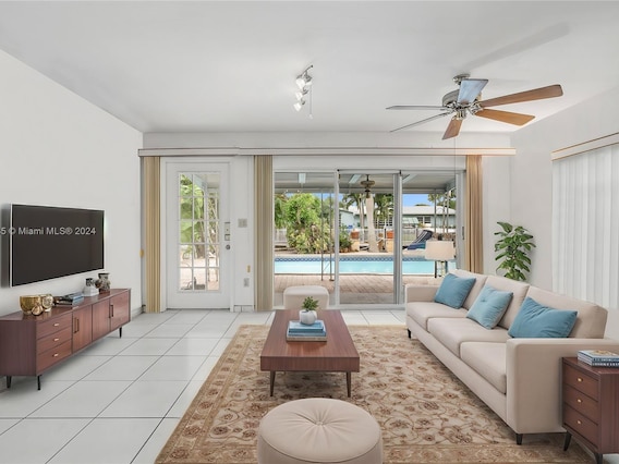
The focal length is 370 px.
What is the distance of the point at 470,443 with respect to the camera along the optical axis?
2.25 meters

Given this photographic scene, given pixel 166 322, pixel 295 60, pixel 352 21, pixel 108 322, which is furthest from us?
pixel 166 322

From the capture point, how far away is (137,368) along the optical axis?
3.43 metres

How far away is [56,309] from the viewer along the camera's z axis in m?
3.28

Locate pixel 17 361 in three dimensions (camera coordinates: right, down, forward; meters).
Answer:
(-2.26, 1.00, 2.86)

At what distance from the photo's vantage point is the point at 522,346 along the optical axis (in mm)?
2205

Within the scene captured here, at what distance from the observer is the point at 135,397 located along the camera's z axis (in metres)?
2.86

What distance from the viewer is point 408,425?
247 centimetres

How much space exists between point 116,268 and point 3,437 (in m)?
2.72

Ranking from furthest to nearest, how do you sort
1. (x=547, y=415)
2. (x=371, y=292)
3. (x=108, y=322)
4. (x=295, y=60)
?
(x=371, y=292)
(x=108, y=322)
(x=295, y=60)
(x=547, y=415)

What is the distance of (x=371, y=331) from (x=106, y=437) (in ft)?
10.1

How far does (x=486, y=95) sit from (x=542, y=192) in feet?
5.78

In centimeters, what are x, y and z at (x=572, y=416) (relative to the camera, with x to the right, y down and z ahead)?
(149, 104, 213)

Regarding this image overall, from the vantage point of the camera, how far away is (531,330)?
263cm

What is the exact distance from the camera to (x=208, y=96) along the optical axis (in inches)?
162

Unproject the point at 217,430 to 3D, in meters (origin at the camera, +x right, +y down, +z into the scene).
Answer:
(-0.59, 1.27, 2.38)

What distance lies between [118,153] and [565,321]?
5149mm

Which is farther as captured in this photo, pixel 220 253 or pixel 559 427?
pixel 220 253

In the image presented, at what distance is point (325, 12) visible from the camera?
2.53 m

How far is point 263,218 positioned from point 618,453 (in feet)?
14.9

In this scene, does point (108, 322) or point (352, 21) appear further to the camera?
point (108, 322)

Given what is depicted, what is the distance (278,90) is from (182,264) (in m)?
3.21

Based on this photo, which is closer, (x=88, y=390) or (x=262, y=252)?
(x=88, y=390)
